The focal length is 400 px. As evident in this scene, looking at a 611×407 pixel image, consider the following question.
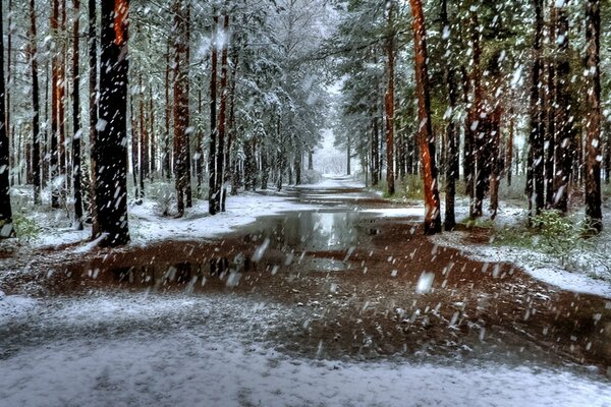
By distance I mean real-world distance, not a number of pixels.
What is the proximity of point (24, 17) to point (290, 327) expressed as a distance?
1773 cm

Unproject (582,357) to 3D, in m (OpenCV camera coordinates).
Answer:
(3.11, 1.73, 4.48)

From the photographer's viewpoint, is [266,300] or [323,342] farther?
[266,300]

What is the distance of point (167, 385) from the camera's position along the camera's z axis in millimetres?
3773

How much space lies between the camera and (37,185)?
747 inches

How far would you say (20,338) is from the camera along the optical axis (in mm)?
4863

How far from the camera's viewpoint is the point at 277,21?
33.1 m

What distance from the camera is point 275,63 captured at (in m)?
23.4

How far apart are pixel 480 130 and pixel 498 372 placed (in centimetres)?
1319

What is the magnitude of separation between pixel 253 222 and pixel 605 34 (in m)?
17.3

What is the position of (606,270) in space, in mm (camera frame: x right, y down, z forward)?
(5687, 1260, 7562)

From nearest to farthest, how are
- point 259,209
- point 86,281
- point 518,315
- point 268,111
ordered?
point 518,315 < point 86,281 < point 259,209 < point 268,111

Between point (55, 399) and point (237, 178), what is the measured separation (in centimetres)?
2753

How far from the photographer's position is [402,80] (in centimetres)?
3206

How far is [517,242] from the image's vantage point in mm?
10406

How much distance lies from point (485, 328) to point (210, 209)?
1418 centimetres

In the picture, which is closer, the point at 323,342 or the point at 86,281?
the point at 323,342

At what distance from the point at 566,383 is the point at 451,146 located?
35.9 feet

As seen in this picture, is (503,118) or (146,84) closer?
(503,118)

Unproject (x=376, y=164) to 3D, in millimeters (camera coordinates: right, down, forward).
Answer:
(6433, -3564, 36375)

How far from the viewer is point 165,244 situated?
11.1 meters

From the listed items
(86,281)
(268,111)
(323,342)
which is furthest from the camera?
(268,111)

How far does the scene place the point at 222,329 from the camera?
5.25 metres
